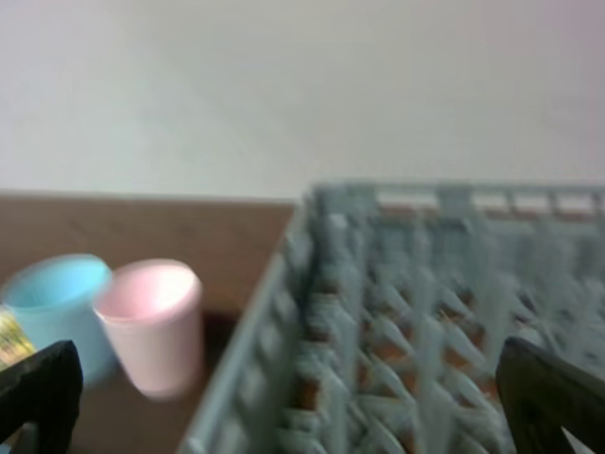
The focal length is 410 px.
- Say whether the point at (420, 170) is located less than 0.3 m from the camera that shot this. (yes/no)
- No.
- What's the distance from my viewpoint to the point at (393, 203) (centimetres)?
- Somewhere near 44.1 cm.
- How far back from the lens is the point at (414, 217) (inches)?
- The camera is 17.4 in from the point at (414, 217).
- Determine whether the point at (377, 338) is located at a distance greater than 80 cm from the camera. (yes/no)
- No.
